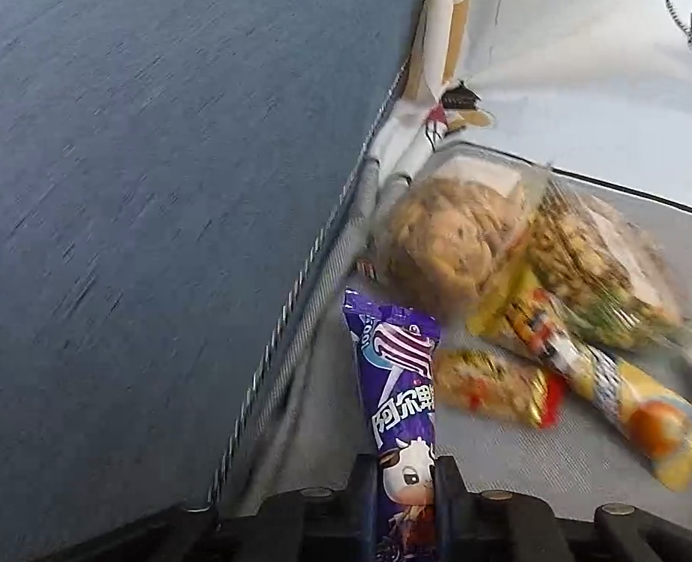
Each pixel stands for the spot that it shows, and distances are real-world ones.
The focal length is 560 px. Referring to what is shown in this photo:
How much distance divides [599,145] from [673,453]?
228 mm

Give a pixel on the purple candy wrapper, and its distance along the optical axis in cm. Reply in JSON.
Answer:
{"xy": [405, 419], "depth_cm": 14.5}

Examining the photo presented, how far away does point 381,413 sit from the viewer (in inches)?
5.79

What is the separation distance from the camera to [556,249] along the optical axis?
0.689ft

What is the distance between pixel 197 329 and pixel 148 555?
6.2 cm

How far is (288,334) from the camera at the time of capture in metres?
0.213

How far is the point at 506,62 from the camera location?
1.249ft

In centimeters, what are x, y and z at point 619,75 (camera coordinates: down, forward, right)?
(-15.6, 35.4, 19.4)

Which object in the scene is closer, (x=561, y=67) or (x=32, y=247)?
(x=32, y=247)

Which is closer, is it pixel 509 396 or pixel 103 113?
pixel 103 113

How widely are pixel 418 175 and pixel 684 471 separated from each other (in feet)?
0.676

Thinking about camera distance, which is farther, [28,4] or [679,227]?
[679,227]

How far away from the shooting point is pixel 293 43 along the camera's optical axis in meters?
0.172

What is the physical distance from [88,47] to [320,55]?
0.330 ft

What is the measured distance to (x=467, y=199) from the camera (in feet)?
0.700

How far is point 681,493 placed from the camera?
182mm

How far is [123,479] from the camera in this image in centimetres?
10.4

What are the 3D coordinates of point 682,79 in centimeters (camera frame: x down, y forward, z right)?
(-15.8, 34.1, 24.3)
